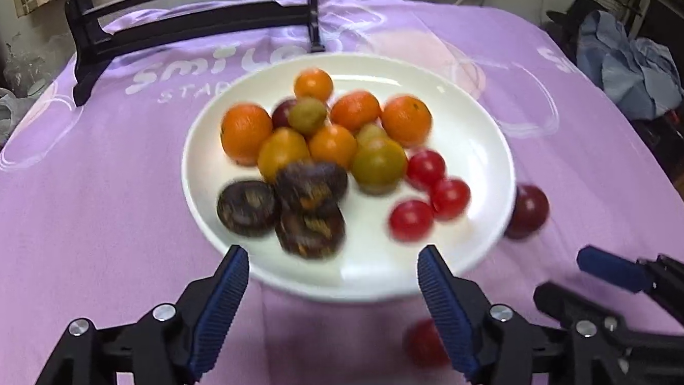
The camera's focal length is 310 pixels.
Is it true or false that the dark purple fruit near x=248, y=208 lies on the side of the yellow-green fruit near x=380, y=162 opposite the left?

false

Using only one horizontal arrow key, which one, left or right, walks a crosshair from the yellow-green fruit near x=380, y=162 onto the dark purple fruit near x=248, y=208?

left

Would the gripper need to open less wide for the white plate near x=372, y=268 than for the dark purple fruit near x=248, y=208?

no

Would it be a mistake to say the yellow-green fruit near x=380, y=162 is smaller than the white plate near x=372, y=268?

no

